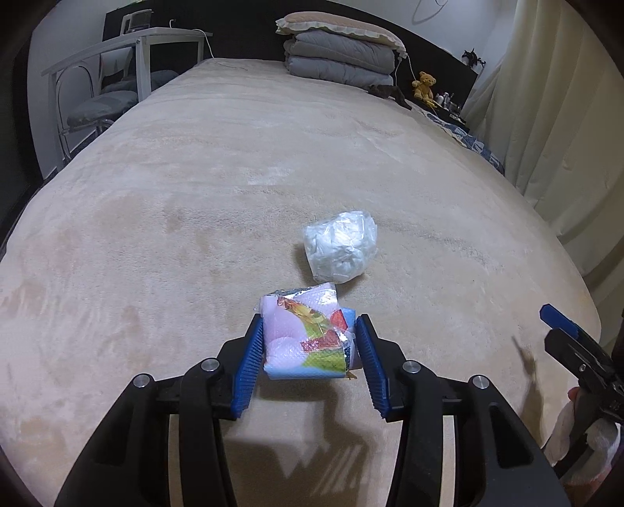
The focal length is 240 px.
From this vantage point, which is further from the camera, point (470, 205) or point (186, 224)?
point (470, 205)

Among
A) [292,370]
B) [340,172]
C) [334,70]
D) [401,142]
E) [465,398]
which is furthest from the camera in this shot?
[334,70]

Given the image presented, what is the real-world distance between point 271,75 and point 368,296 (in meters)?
1.063

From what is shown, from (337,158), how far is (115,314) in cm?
32.0

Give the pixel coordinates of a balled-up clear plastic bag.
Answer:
(341, 246)

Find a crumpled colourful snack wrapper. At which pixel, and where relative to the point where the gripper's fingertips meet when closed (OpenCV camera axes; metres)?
[307,335], offset (-0.002, -0.001, -0.026)

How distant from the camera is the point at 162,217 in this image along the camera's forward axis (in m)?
0.169

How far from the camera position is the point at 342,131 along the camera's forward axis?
0.410 meters

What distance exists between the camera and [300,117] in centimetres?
41.5

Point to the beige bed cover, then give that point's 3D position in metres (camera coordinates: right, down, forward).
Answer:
(194, 194), at (-0.108, -0.060, 0.195)

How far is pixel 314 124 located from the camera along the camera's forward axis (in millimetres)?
406

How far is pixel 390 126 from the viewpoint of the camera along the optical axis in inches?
21.41

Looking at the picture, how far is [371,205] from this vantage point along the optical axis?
26.1cm

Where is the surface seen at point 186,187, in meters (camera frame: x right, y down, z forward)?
(-0.121, -0.070, 0.200)

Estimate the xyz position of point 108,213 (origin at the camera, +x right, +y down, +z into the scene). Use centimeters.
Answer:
(-18.1, -4.2, 15.2)

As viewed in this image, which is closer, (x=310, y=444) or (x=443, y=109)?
(x=310, y=444)

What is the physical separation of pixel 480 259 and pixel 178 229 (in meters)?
0.350

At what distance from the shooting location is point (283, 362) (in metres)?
0.098

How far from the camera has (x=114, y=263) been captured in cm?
14.1

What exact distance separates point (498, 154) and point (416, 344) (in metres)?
1.803
